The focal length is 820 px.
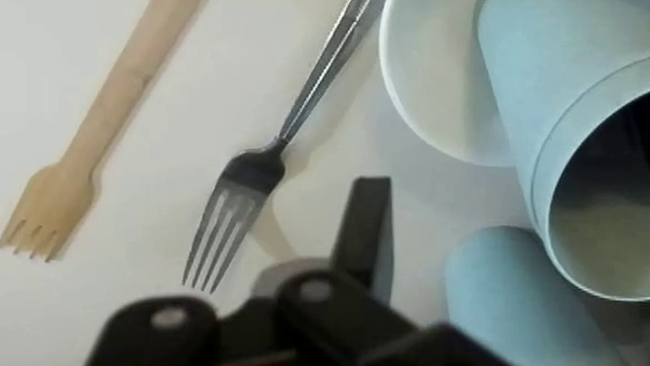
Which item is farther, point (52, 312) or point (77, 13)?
point (52, 312)

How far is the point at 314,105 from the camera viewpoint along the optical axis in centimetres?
37.5

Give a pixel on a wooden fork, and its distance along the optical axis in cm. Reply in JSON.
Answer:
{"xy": [115, 105], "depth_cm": 36.9}

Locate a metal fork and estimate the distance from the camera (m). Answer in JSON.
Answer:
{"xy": [332, 49], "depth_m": 0.361}

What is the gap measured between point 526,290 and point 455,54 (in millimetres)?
120

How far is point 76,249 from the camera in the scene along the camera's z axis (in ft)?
1.360

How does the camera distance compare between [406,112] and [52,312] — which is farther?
[52,312]

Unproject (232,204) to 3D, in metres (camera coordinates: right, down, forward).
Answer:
(-0.043, 0.010, 0.406)

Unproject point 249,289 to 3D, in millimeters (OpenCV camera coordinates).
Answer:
(-37, 55, 444)

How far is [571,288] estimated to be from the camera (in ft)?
1.325

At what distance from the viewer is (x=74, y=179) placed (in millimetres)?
389

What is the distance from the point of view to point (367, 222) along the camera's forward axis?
139mm

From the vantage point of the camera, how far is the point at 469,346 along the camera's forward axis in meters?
0.096

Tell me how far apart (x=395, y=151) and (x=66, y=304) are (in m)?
0.177

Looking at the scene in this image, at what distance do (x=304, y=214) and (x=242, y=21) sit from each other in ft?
0.361

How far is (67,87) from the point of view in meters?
0.363

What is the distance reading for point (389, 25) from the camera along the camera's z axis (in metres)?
0.334

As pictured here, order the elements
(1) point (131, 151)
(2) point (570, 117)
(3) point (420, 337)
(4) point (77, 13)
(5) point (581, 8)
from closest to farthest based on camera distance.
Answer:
1. (3) point (420, 337)
2. (2) point (570, 117)
3. (5) point (581, 8)
4. (4) point (77, 13)
5. (1) point (131, 151)

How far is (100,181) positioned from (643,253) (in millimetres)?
243
